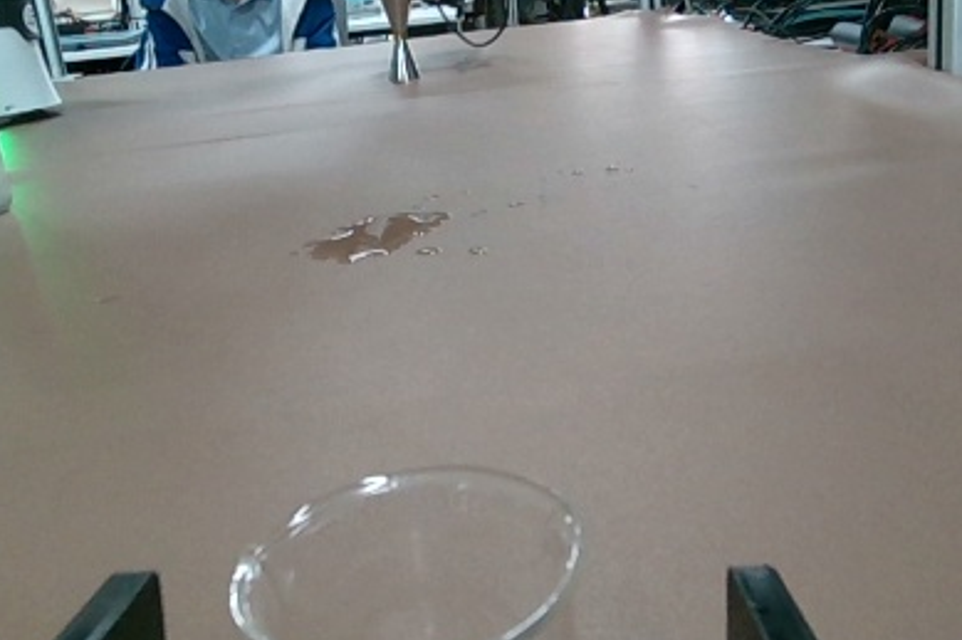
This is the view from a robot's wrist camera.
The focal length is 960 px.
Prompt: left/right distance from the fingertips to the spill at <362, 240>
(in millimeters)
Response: For the spill at <362, 240>: 67 mm left.

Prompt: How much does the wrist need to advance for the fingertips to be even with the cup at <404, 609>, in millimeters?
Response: 8 mm along the approach axis.

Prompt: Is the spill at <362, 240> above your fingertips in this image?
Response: Yes.

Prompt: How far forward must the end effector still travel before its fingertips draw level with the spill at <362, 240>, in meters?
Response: About 0.360 m.

